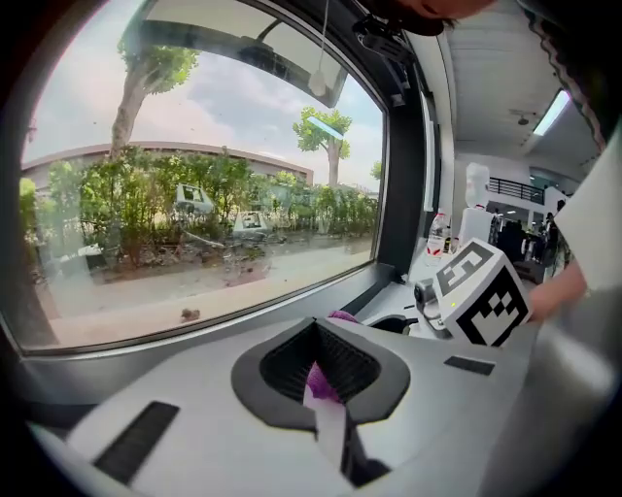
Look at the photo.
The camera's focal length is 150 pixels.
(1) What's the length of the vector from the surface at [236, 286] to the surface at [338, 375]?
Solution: 17.8 centimeters
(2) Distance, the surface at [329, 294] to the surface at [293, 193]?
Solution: 19.4 centimeters
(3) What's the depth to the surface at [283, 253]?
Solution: 24.5 centimeters
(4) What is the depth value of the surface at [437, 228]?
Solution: 59.4 centimeters
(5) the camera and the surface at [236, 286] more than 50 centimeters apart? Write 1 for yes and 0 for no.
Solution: 0
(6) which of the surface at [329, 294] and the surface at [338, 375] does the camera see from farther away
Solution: The surface at [329, 294]
